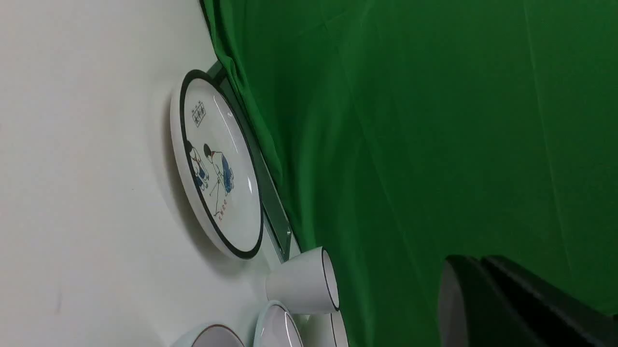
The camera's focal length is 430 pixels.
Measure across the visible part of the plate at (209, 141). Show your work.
Physical span: about 17.7 cm
Edges: (187, 73), (244, 259)
Span in the image = sqrt((244 - 187)^2 + (259 - 73)^2) = 195 px
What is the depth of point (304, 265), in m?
0.505
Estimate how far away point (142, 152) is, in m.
0.322
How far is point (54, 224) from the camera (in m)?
0.219
